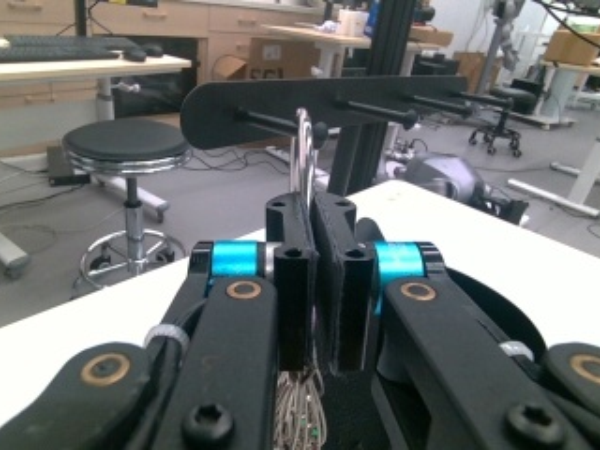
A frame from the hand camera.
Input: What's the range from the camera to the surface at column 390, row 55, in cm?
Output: 121.9cm
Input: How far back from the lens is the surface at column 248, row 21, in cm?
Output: 262.1cm
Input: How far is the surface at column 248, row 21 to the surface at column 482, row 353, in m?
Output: 2.915m
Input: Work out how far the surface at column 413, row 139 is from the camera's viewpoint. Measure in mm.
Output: 3008mm
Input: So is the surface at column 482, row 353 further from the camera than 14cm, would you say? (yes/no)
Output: no
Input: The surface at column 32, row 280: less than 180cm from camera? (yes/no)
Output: yes
